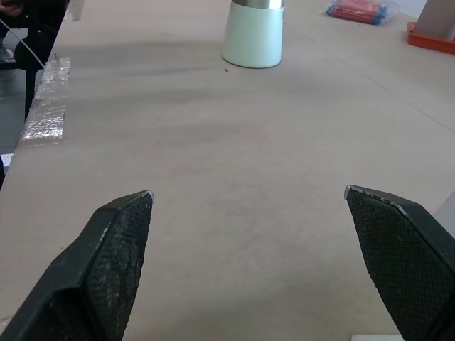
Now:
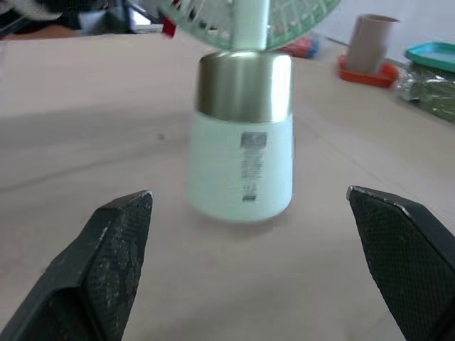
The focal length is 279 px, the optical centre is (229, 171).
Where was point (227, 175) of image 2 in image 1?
moved
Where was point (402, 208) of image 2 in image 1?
on the gripper
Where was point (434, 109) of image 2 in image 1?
out of view
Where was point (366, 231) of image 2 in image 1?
on the gripper
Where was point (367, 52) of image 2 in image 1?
[444, 14]
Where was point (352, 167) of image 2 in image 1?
[418, 115]
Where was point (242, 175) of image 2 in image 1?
moved
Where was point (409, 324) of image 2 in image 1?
on the gripper
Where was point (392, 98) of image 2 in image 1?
out of view
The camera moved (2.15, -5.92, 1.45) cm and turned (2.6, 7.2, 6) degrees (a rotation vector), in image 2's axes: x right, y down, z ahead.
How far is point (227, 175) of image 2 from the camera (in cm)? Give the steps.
Same point in image 1: it moved, so can't triangulate
Depth ≈ 18.7 cm
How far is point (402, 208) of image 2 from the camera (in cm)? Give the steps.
Same point in image 1: it moves with the camera, so can't triangulate
Depth ≈ 7.2 cm
